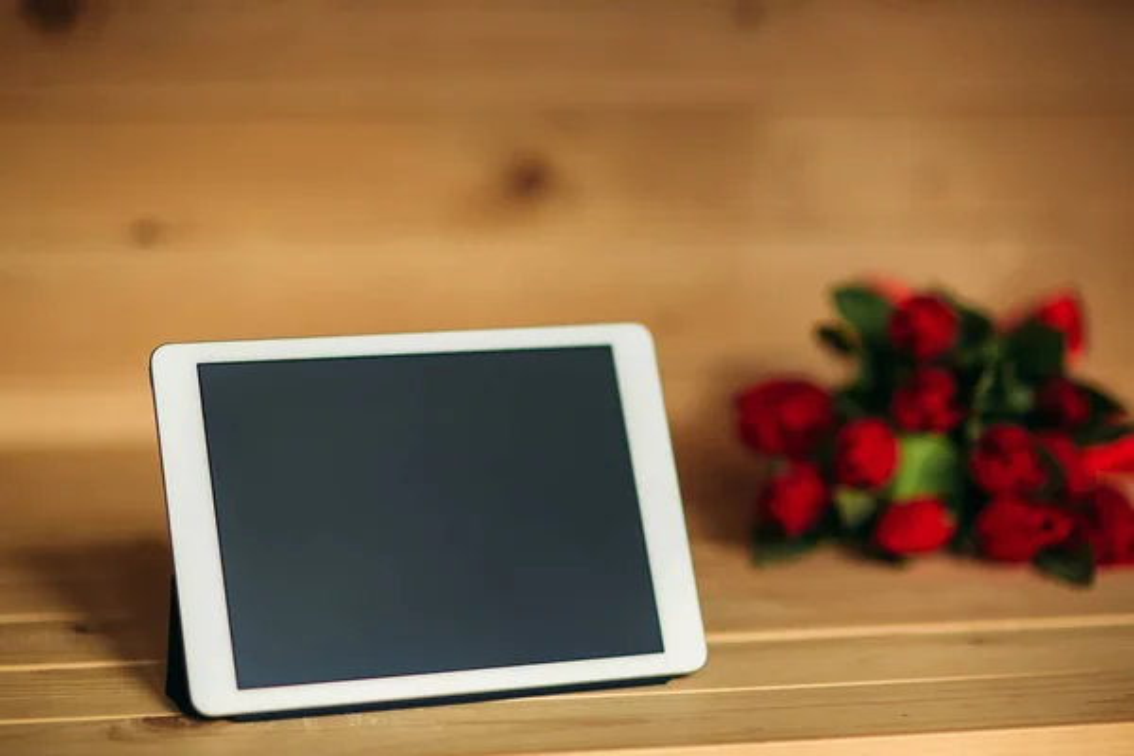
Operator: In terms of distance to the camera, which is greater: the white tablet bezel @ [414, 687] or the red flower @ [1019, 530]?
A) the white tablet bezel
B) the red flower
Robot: B
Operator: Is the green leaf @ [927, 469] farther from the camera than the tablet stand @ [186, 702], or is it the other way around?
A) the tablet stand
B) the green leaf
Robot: B
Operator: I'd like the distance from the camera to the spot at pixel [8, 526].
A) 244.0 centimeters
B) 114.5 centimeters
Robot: B
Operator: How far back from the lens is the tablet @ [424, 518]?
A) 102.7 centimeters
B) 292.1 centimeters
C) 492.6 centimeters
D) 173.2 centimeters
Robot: A
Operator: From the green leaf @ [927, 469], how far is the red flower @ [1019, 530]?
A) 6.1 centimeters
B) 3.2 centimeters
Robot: A
